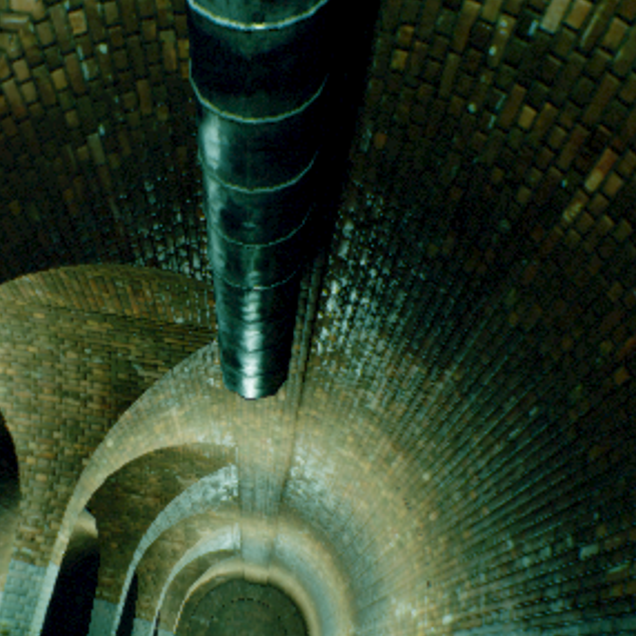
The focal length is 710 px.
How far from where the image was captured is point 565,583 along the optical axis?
4.87 metres

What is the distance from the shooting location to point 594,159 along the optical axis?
12.8 ft

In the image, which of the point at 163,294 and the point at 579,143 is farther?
the point at 163,294

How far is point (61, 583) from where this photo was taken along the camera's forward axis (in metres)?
24.5

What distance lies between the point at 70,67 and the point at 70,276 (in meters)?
3.13

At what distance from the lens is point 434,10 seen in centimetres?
387

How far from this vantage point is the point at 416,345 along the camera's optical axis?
6.44 meters

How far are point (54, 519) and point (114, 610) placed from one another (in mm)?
5097

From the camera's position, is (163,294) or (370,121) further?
(163,294)

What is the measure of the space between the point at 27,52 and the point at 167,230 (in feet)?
6.74

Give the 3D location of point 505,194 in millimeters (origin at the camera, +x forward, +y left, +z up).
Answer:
(4519, -1041, 688)

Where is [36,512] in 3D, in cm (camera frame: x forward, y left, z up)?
(808, 345, -238)

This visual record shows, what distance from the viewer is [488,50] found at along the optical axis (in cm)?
391

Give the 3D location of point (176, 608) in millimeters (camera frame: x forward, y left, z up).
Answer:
(21347, 4496, -9244)

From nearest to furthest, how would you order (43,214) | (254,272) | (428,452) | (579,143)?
1. (579,143)
2. (254,272)
3. (43,214)
4. (428,452)

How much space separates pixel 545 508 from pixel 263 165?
3309 mm

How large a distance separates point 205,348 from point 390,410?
209 cm

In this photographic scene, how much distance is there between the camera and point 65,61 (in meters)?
3.97

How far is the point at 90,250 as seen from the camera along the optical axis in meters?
5.43

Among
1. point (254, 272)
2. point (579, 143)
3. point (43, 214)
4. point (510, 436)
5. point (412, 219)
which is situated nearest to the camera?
point (579, 143)

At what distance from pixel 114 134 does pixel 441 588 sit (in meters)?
5.93

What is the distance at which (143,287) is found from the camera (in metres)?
6.83
